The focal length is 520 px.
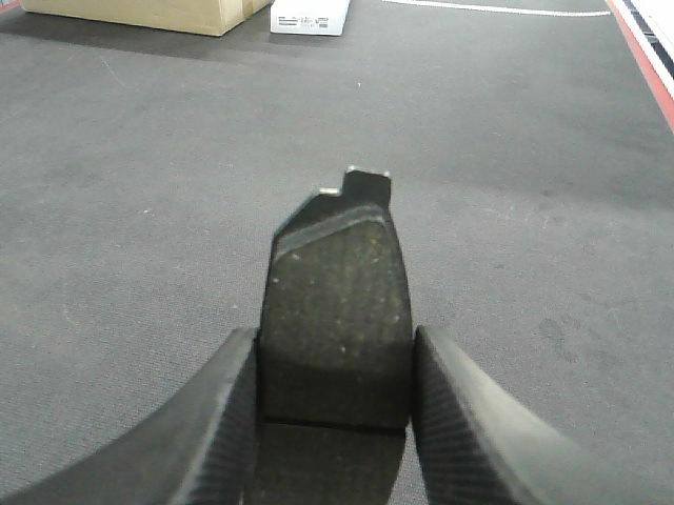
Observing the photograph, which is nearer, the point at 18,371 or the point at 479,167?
the point at 18,371

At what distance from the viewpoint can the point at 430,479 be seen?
0.341 ft

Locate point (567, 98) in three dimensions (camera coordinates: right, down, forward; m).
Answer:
(0.359, -0.215, 0.815)

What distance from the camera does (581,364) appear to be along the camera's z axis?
16.60 inches

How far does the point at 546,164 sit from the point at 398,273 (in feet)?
1.98

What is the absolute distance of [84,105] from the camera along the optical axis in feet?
2.53

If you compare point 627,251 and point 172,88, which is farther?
point 172,88

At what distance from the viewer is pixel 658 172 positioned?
65.4 cm

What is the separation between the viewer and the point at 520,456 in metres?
0.07

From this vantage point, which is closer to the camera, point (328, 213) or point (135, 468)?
point (135, 468)

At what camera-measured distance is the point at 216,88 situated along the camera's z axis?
826mm

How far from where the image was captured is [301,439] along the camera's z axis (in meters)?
0.12

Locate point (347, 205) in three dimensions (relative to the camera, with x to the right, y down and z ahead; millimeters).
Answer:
(3, -7, 127)

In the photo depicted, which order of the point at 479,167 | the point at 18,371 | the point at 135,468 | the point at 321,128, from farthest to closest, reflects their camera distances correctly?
the point at 321,128
the point at 479,167
the point at 18,371
the point at 135,468

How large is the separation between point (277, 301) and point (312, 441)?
0.110 feet

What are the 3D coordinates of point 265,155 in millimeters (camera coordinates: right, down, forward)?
(-91, -105, 672)

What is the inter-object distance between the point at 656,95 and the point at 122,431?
0.88 meters

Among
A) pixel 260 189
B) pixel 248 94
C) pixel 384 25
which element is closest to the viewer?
pixel 260 189

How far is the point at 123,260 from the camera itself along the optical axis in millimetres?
510

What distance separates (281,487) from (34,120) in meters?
0.77

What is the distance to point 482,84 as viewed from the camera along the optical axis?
854 mm

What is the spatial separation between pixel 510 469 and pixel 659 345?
451mm

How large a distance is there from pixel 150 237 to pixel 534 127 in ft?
1.76
